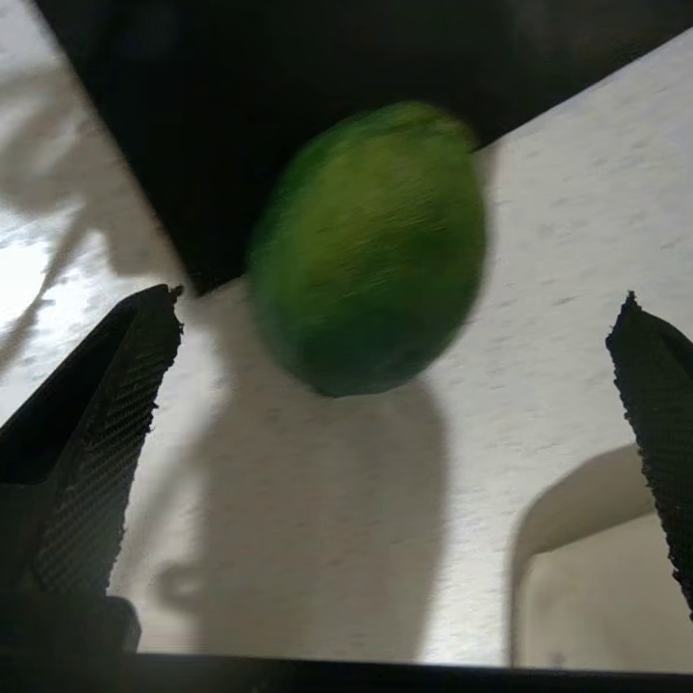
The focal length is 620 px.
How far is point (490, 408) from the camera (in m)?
0.242
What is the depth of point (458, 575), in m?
0.278
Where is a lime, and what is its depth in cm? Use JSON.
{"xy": [372, 251], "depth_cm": 14.4}
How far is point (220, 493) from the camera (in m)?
0.212
